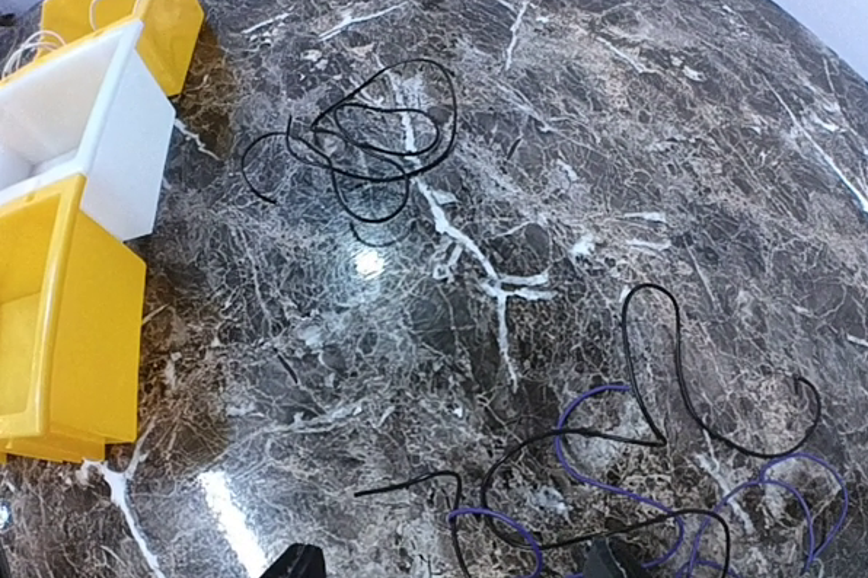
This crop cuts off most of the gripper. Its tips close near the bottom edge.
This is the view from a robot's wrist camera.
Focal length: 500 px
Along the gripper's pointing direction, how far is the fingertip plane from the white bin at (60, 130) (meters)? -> 0.233
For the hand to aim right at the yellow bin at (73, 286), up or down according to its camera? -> up
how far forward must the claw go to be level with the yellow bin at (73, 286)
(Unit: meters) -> 0.101
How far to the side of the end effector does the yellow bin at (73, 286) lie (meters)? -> left: 0.166
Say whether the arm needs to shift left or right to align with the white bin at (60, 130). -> left
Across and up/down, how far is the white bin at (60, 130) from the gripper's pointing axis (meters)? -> left: 0.283, up: 0.094
